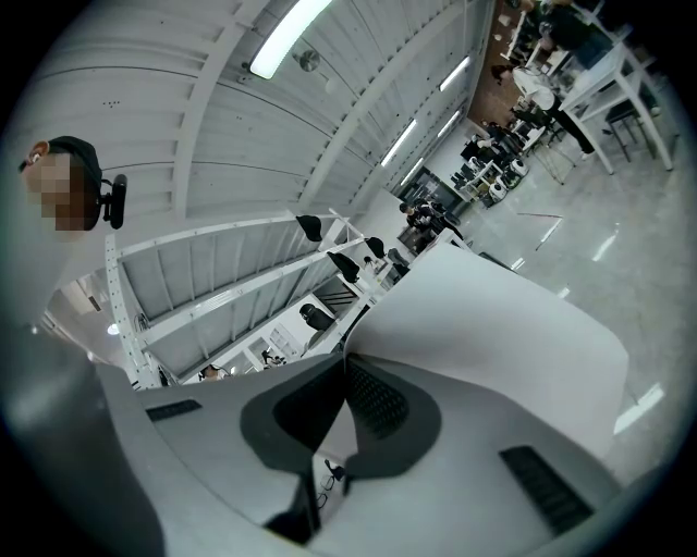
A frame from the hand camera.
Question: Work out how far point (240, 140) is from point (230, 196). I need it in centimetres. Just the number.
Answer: 56

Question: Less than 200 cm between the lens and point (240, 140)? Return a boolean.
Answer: true

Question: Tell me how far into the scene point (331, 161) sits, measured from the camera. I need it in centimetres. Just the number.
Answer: 187

